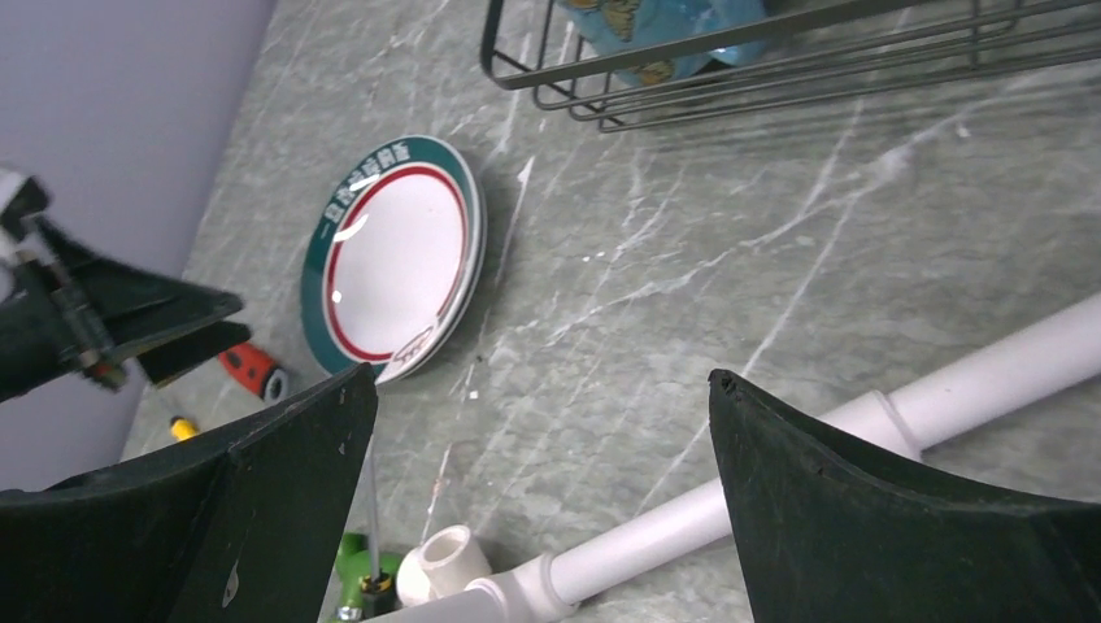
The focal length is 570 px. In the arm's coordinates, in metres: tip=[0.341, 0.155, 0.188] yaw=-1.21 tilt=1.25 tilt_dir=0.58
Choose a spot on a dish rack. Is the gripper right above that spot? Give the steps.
Dish rack: pixel (854, 48)
Going straight down, the gripper lands at: (739, 433)
Offset right in the image: about 0.084 m
Offset up in the image: about 0.197 m
Image right, in the arm's axes = (cos(yaw), sin(yaw)) = (cos(-1.21), sin(-1.21)) = (0.353, -0.936)
Image up, in the arm's axes = (-sin(yaw), cos(yaw)) = (0.936, 0.353)
Move = offset right * image right + offset up * image up = 0.084 * (0.353, -0.936) + 0.197 * (0.936, 0.353) = (0.214, -0.009) m
New position = tip + move = (0.341, 0.155) + (0.214, -0.009) = (0.555, 0.146) m
Length of the move = sqrt(0.214^2 + (-0.009)^2) = 0.214 m
Lined up (within 0.02 m)? 0.214 >= 0.02, so no
